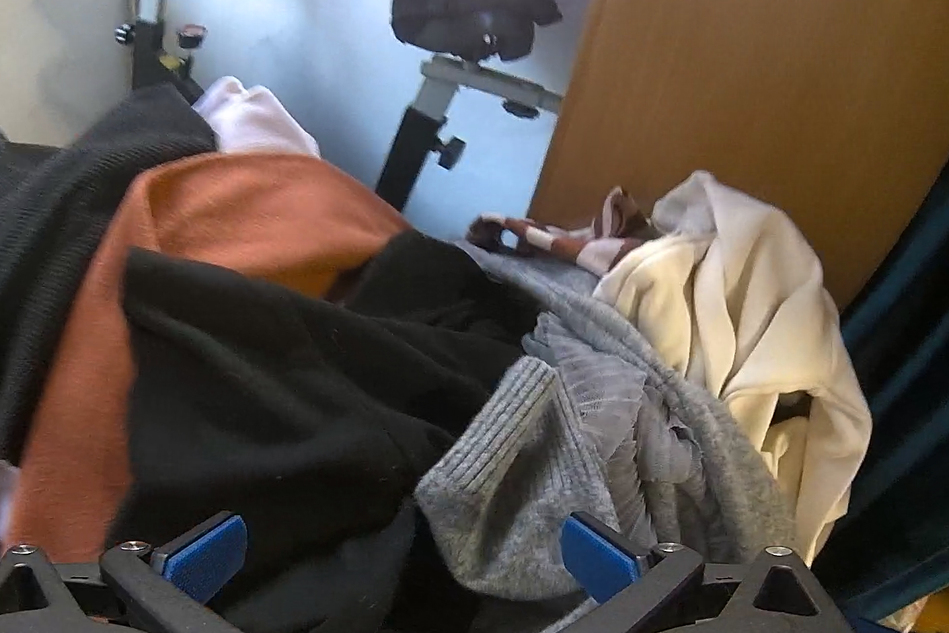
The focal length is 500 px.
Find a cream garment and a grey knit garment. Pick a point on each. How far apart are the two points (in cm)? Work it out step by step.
Cream garment: at (727, 296), depth ≈ 22.0 cm
Grey knit garment: at (499, 496), depth ≈ 18.7 cm
Difference in the image plane ≈ 15.8 cm
Depth difference = 22.0 - 18.7 = 3.3 cm
Total distance = √(difference in the image plane² + depth difference²) = √(15.8² + 3.3²) = 16.1 cm
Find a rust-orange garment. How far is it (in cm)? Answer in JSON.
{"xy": [286, 220], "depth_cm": 24.4}
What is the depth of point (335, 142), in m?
1.02
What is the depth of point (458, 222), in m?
0.86
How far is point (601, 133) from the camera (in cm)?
36.4
